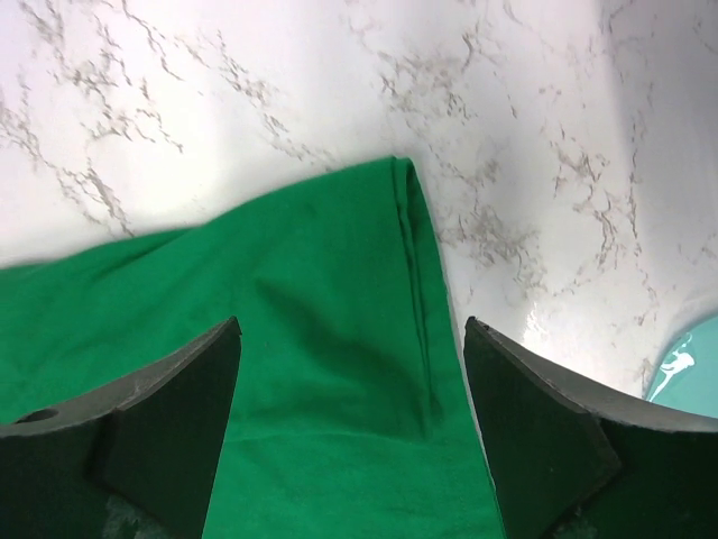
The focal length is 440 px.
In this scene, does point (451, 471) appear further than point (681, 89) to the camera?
Yes

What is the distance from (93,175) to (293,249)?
118 mm

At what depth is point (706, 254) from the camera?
168mm

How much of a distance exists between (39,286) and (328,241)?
0.552 feet

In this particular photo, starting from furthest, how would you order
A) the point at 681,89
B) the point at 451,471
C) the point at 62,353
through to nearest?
the point at 62,353, the point at 451,471, the point at 681,89

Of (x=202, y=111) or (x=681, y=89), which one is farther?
(x=202, y=111)

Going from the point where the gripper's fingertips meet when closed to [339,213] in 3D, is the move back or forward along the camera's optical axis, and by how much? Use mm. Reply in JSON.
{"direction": "forward", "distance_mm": 46}

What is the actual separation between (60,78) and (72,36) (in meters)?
0.022

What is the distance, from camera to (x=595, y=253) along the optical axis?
177mm

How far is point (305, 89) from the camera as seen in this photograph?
0.195 meters

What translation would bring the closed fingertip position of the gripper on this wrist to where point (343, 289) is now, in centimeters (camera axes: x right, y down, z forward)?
(-0.4, -1.2, 5.1)

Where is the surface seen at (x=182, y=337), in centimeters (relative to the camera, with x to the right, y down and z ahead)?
(-8.7, 3.3, 21.9)

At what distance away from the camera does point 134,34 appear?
210mm

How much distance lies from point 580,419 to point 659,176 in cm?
13.8

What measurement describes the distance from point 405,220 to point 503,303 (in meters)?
0.055

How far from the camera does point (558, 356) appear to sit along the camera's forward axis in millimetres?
186

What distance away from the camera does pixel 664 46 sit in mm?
162

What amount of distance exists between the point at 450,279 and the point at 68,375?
21.7 centimetres

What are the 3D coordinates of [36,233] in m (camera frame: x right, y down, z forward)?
(-0.177, -0.021, 0.240)

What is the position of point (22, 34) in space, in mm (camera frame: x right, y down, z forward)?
(-172, -122, 225)

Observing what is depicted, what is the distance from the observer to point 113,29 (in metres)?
0.212

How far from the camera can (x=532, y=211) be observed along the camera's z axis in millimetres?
180

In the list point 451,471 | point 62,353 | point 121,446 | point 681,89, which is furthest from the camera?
point 62,353

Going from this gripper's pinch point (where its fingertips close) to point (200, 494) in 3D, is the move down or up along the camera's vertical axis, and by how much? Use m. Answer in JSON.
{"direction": "down", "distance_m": 0.036}

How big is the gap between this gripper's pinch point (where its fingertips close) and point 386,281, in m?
0.052

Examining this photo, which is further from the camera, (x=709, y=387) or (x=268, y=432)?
(x=268, y=432)

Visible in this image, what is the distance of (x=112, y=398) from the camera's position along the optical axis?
84mm
